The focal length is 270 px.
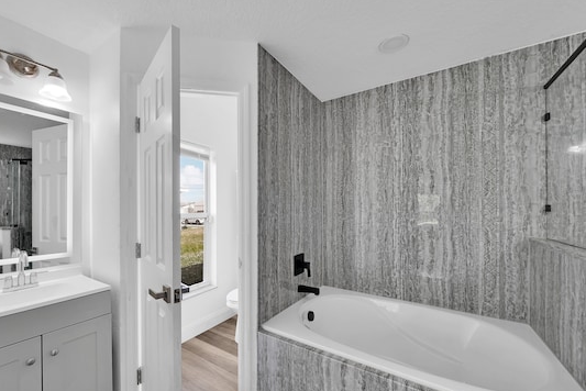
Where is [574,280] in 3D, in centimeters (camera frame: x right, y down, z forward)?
(131, 40, 137)

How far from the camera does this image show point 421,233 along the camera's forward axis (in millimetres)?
2197

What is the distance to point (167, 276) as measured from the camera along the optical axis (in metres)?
1.08

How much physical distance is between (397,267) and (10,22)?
305cm

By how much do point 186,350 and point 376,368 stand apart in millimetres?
1737

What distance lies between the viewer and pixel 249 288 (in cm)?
173

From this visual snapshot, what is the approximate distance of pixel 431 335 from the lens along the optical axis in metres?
2.01

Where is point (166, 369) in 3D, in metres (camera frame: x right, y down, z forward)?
(-0.57, 0.78, 1.13)

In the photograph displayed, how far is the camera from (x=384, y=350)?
2.07 m

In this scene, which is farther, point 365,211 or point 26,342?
point 365,211

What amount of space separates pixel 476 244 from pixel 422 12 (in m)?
1.55

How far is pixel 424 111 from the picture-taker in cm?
220

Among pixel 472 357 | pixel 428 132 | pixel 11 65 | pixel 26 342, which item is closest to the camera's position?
pixel 26 342

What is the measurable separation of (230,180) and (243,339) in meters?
1.91

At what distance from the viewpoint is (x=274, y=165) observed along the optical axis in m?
1.88

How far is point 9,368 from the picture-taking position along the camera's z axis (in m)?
1.07

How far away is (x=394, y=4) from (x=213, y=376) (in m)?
2.67

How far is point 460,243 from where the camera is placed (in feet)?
6.80

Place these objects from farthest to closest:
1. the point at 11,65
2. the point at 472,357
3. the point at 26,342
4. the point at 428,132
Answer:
the point at 428,132, the point at 472,357, the point at 11,65, the point at 26,342

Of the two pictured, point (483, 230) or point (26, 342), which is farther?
point (483, 230)

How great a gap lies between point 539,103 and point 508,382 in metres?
1.73

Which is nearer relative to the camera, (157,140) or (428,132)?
(157,140)

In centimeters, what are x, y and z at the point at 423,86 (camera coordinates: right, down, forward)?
(100, -85, 221)
